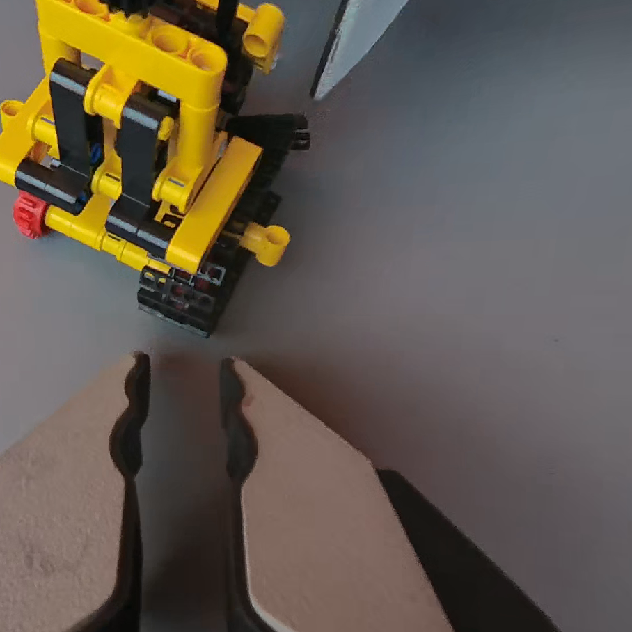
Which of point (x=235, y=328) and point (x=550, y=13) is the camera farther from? Point (x=550, y=13)
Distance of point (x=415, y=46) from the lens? 25.2 cm
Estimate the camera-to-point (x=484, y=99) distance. 25.3 cm
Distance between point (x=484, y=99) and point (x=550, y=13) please 6.5 cm
